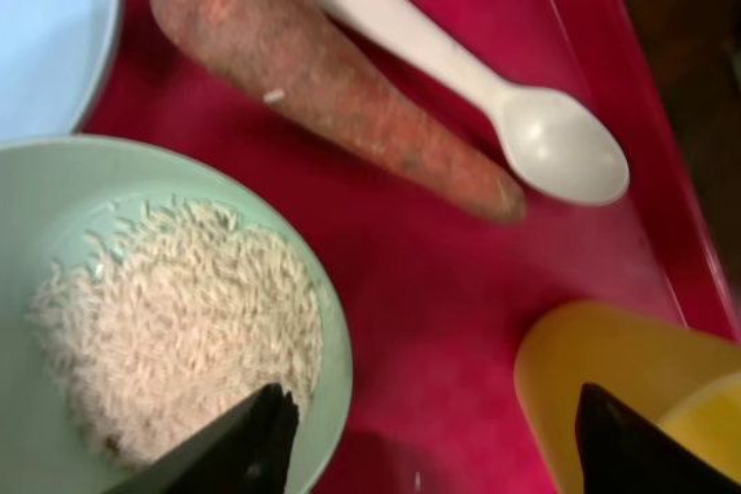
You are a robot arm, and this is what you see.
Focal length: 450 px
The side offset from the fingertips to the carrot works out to 2.7 cm left.
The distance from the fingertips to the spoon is 10.3 cm.
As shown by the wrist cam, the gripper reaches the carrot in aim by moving up.
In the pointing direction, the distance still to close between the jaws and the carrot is 6.2 cm.
